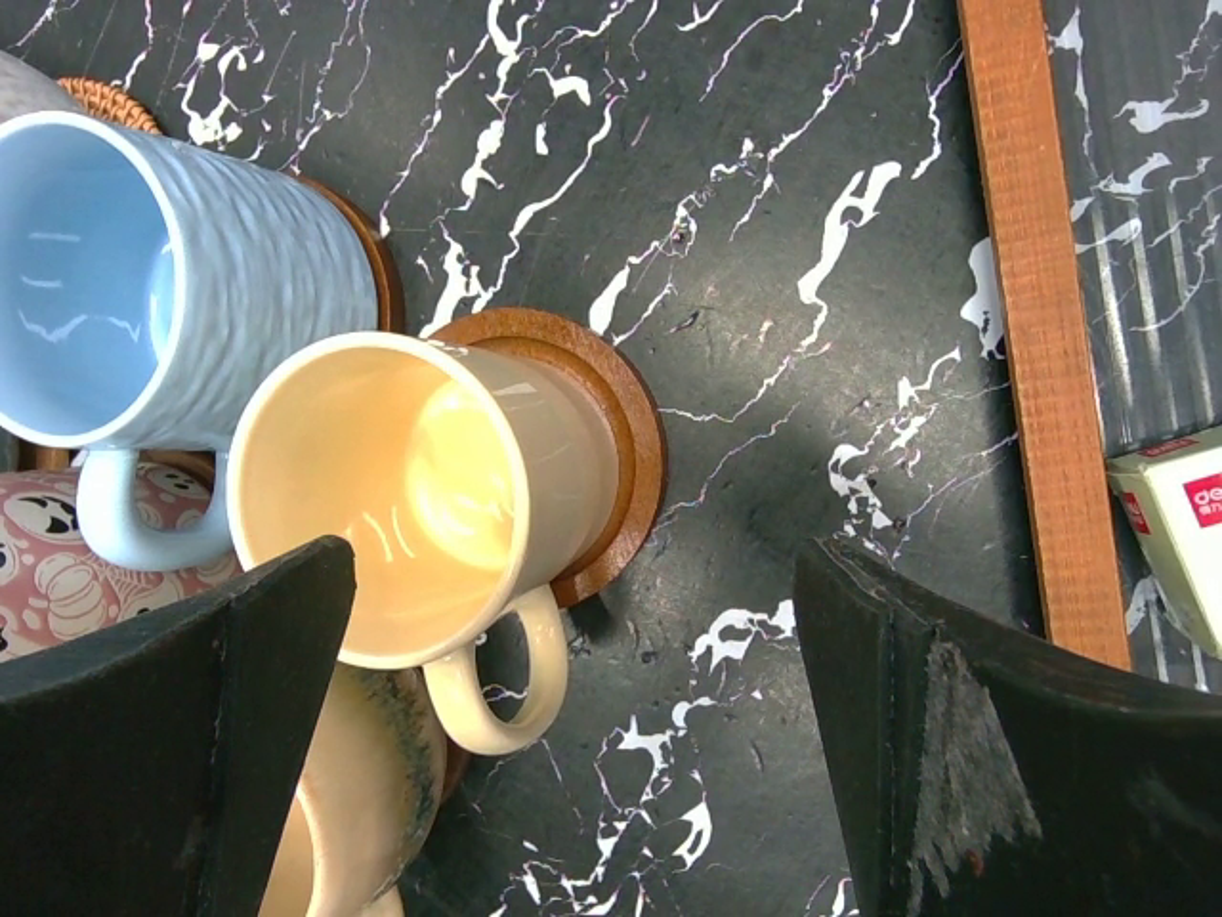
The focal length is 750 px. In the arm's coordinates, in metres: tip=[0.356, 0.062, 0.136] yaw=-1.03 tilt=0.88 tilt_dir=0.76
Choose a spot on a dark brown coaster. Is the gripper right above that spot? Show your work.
Dark brown coaster: pixel (548, 339)
Where the gripper would land: (664, 504)
Error right in the picture: about -0.040 m
Error up in the picture: about 0.056 m
Picture right, in the arm's axes = (cos(yaw), sin(yaw)) = (cos(-1.03), sin(-1.03)) = (0.515, -0.857)
Picture up, in the arm's axes = (-sin(yaw), cos(yaw)) = (0.857, 0.515)
Move = error right * picture right + error up * picture up = -0.040 * (0.515, -0.857) + 0.056 * (0.857, 0.515) = (0.027, 0.063) m
Target = tip + move = (0.356, 0.062) + (0.027, 0.063) = (0.383, 0.125) m
Length of the move = sqrt(0.027^2 + 0.063^2) = 0.069 m
Lined up (within 0.02 m)? 0.069 >= 0.02, so no
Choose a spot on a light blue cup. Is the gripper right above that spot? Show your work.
Light blue cup: pixel (121, 258)
Where the gripper would land: (664, 504)
Error right in the picture: about -0.179 m
Error up in the picture: about 0.083 m
Picture right, in the arm's axes = (cos(yaw), sin(yaw)) = (cos(-1.03), sin(-1.03)) = (0.515, -0.857)
Picture up, in the arm's axes = (-sin(yaw), cos(yaw)) = (0.857, 0.515)
Move = error right * picture right + error up * picture up = -0.179 * (0.515, -0.857) + 0.083 * (0.857, 0.515) = (-0.021, 0.196) m
Target = tip + move = (0.356, 0.062) + (-0.021, 0.196) = (0.335, 0.258) m
Length of the move = sqrt((-0.021)^2 + 0.196^2) = 0.197 m
Lined up (within 0.02 m)? 0.197 >= 0.02, so no
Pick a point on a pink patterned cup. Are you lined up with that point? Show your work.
Pink patterned cup: pixel (62, 593)
Where the gripper would land: (664, 504)
Error right in the picture: about -0.163 m
Error up in the picture: about -0.023 m
Picture right, in the arm's axes = (cos(yaw), sin(yaw)) = (cos(-1.03), sin(-1.03)) = (0.515, -0.857)
Picture up, in the arm's axes = (-sin(yaw), cos(yaw)) = (0.857, 0.515)
Move = error right * picture right + error up * picture up = -0.163 * (0.515, -0.857) + (-0.023) * (0.857, 0.515) = (-0.104, 0.128) m
Target = tip + move = (0.356, 0.062) + (-0.104, 0.128) = (0.252, 0.190) m
Length of the move = sqrt((-0.104)^2 + 0.128^2) = 0.165 m
Lined up (within 0.02 m)? 0.165 >= 0.02, so no
